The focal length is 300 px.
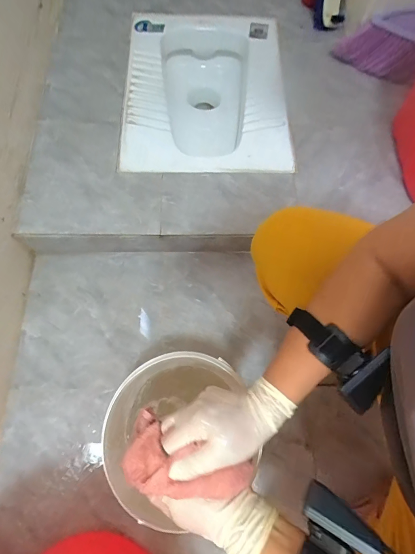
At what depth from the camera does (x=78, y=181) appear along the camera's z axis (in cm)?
67.0

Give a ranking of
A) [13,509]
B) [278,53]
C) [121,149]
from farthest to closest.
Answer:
[278,53] → [121,149] → [13,509]

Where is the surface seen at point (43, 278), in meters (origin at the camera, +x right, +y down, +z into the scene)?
(-0.370, 0.003, 0.686)

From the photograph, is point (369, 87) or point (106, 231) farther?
point (369, 87)

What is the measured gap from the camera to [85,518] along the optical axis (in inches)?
21.06

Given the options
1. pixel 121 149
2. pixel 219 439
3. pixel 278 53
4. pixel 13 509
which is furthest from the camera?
pixel 278 53

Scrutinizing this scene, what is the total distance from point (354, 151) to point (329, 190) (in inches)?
5.55

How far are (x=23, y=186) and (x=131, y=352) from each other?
430 millimetres

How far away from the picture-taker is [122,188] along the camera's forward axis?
67.0 cm

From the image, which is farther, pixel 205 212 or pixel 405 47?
pixel 405 47

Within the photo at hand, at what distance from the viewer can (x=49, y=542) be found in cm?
52.6

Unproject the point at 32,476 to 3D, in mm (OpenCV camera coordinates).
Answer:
(-322, 367, 558)

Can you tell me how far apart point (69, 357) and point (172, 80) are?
853 millimetres

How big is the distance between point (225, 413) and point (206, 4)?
1056 millimetres

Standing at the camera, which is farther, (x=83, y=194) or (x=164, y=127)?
(x=164, y=127)

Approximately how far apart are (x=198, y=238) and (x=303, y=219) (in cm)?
28.9

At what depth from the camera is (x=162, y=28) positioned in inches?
33.70

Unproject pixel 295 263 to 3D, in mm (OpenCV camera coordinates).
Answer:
(119, -18, 414)

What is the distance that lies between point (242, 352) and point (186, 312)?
15.0cm

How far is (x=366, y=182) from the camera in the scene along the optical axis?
0.709 metres

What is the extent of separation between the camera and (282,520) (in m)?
0.289

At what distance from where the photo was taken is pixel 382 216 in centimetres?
70.0

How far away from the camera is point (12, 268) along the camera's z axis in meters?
0.631
